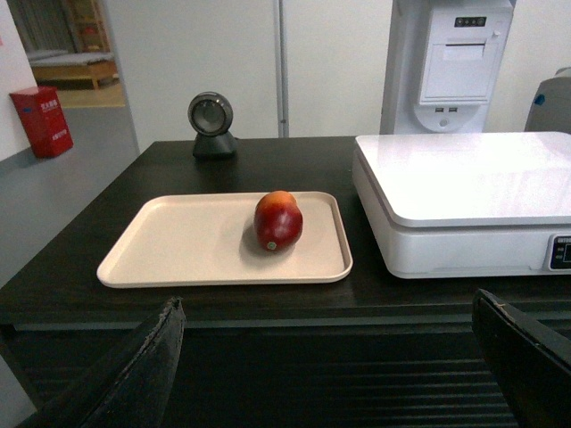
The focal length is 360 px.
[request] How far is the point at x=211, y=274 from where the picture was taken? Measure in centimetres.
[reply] Roughly 43.0 centimetres.
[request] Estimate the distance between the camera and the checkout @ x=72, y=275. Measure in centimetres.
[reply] Roughly 43.6 centimetres.
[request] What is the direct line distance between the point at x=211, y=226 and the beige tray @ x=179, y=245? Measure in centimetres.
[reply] Roughly 6.0 centimetres.
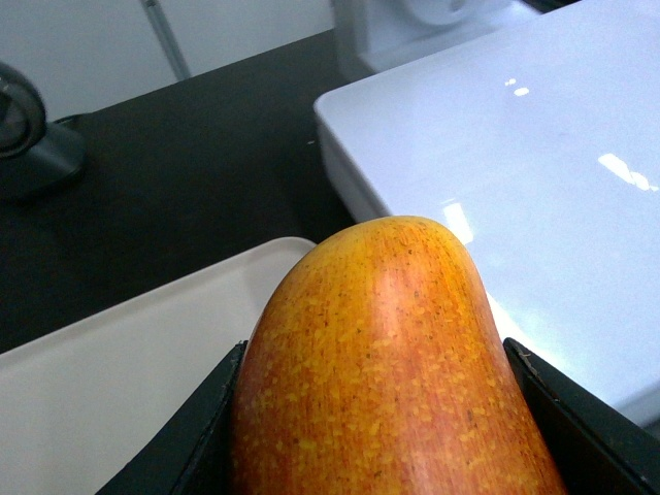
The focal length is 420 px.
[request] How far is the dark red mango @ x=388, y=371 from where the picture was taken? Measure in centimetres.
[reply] Roughly 6.6 centimetres.
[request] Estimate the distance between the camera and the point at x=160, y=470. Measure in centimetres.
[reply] Roughly 6.3 centimetres.
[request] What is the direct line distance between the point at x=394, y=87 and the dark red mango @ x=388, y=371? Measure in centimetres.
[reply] Roughly 29.5 centimetres.
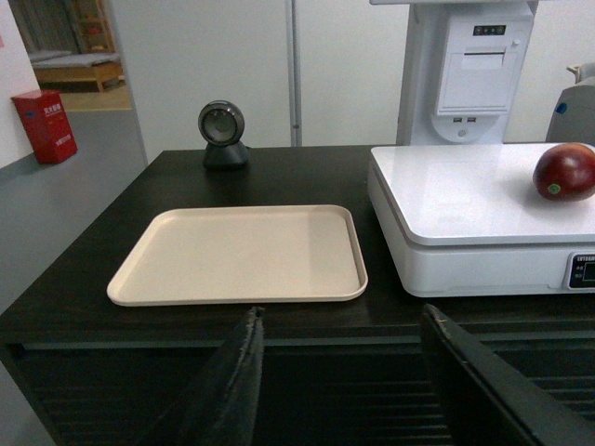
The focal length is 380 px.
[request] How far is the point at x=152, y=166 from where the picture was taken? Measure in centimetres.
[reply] Roughly 79.6 centimetres.
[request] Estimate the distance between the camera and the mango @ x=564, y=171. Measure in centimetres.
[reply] Roughly 39.0 centimetres.
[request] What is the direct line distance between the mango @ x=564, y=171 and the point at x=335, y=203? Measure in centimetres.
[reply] Roughly 32.4 centimetres.
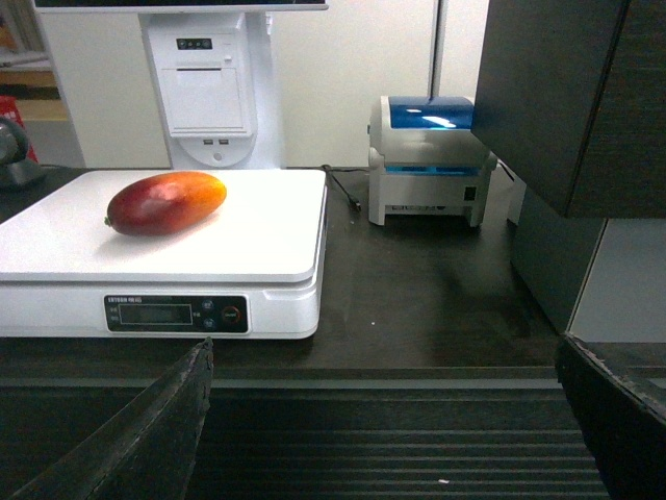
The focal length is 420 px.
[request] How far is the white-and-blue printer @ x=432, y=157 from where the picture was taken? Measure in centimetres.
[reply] Roughly 58.8 centimetres.
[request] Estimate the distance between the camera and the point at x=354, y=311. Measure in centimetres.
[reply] Roughly 46.3 centimetres.
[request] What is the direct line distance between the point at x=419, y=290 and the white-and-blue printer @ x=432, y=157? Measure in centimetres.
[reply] Roughly 20.2 centimetres.
